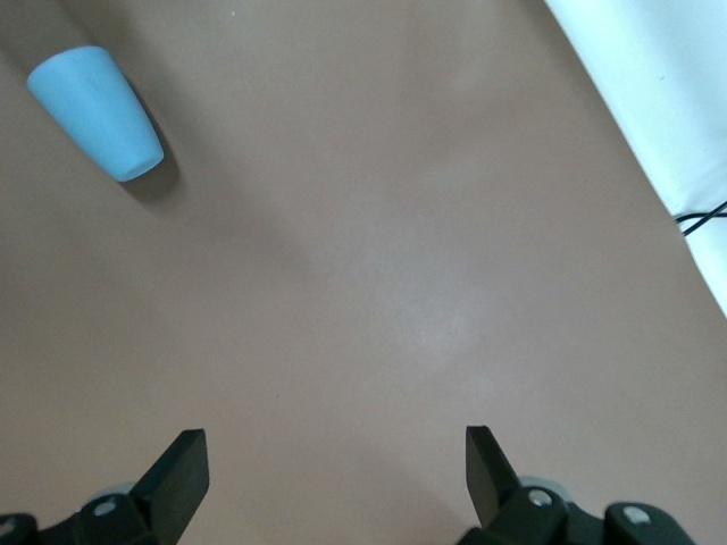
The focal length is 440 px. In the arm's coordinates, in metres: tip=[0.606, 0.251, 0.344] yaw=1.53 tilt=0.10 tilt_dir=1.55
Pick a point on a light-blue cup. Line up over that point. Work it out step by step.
Light-blue cup: pixel (82, 87)
Going straight down, the gripper lands at: (323, 292)
Error right in the picture ~ -0.209 m
Error up in the picture ~ 0.200 m
Picture right, in the arm's axes = (cos(yaw), sin(yaw)) = (cos(1.53), sin(1.53)) = (0.041, 0.999)
Picture up, in the arm's axes = (-sin(yaw), cos(yaw)) = (-0.999, 0.041)
Move = error right * picture right + error up * picture up = -0.209 * (0.041, 0.999) + 0.200 * (-0.999, 0.041) = (-0.208, -0.201) m
New position = tip + move = (0.606, 0.251) + (-0.208, -0.201) = (0.398, 0.050) m
Distance to move = sqrt((-0.208)**2 + (-0.201)**2) = 0.289 m
Lined up before moving (within 0.02 m)? 0.289 >= 0.02, so no
